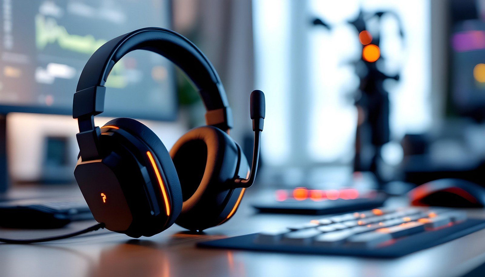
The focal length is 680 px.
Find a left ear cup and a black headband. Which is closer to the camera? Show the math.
Left ear cup: pixel (161, 160), depth ~ 60.9 cm
Black headband: pixel (162, 47), depth ~ 70.8 cm
Comparison: 60.9 < 70.8
Answer: left ear cup
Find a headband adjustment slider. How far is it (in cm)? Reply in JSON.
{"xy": [88, 102], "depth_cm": 61.6}
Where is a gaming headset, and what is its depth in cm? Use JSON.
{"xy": [144, 160], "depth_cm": 60.0}
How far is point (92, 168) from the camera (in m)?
0.608
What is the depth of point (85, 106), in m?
0.618
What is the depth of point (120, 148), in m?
0.608
